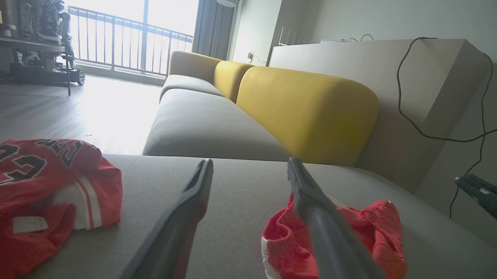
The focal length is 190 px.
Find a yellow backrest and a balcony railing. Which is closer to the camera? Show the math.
Yellow backrest: at (315, 109), depth ≈ 74.8 cm
Balcony railing: at (116, 42), depth ≈ 289.0 cm
Compare the depths: 74.8 < 289.0
Answer: yellow backrest
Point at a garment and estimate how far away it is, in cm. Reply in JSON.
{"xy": [289, 262], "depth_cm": 22.5}
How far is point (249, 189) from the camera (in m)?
0.40
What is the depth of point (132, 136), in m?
1.31
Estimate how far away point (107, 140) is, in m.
1.20
